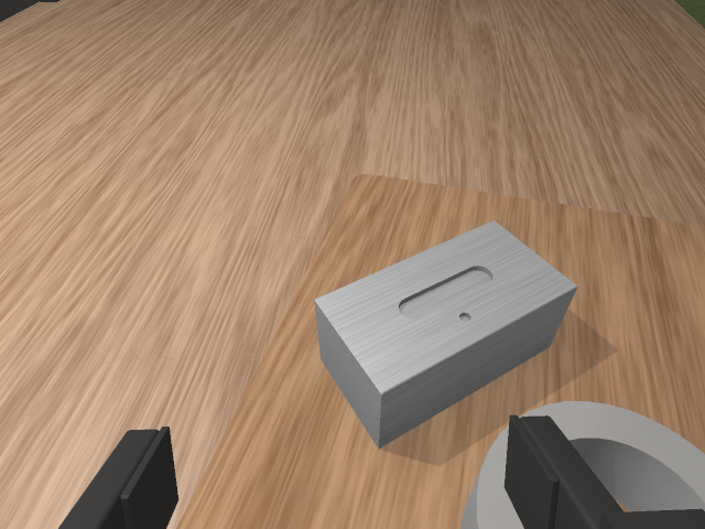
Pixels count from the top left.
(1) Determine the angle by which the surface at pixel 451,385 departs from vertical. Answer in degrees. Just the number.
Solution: 0
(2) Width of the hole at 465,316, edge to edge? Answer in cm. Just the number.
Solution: 0.6
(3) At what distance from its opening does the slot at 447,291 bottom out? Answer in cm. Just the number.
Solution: 0.4
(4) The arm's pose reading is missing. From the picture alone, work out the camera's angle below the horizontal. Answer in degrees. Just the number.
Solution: 45
